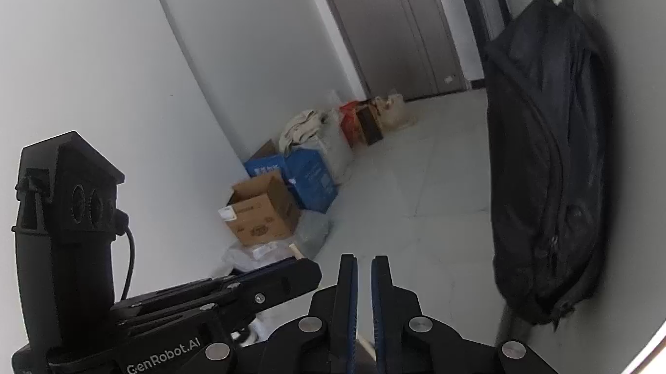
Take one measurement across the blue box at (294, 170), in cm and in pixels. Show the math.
Real size: about 46.7 cm
Edge pixels: (259, 149), (336, 196)
Size in pixels = sqrt((336 - 259)^2 + (196 - 149)^2) = 90 px
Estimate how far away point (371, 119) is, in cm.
190.2
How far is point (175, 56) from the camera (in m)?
1.03
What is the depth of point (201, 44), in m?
1.18
